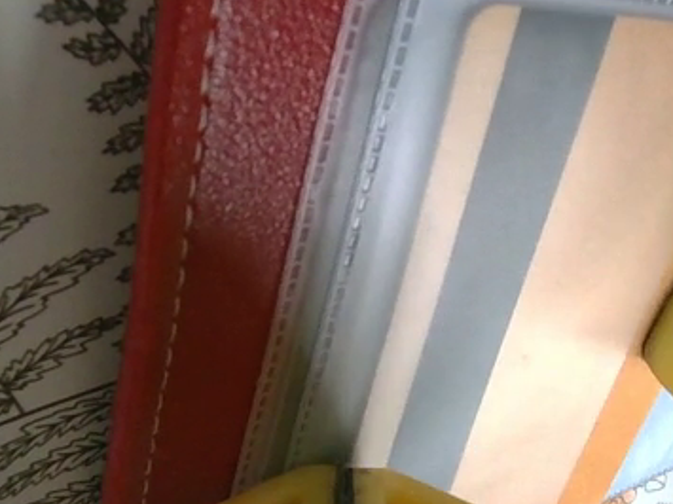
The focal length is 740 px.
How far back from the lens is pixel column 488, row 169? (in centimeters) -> 7.7 cm.
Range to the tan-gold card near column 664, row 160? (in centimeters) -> 9.1 cm.
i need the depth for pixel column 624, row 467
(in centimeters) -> 13.5 cm.
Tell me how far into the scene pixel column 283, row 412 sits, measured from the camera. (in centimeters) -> 8.3 cm.
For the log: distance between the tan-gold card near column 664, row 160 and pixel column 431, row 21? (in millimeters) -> 42 mm.
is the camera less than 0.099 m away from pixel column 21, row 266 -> Yep.
